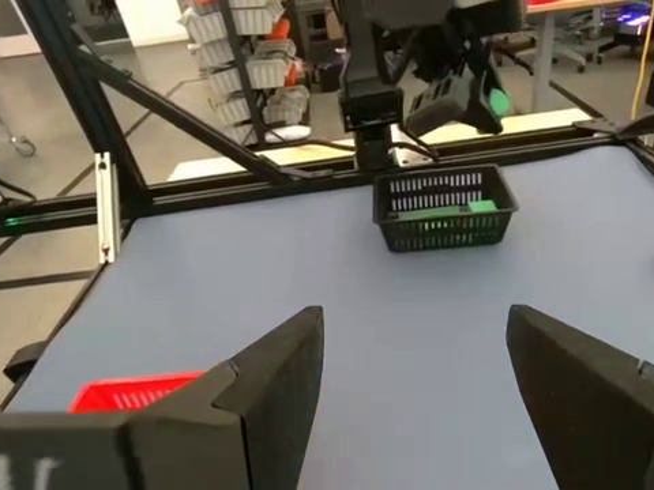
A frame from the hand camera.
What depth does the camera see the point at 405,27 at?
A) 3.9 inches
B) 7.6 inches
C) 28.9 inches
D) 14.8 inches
D
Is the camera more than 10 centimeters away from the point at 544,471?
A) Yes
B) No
A
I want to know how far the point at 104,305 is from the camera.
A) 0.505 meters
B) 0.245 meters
A
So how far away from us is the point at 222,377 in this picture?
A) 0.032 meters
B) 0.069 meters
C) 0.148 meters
B
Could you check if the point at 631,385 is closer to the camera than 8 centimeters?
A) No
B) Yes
B
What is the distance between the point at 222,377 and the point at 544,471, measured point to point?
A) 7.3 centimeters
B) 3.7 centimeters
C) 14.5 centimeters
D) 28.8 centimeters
D
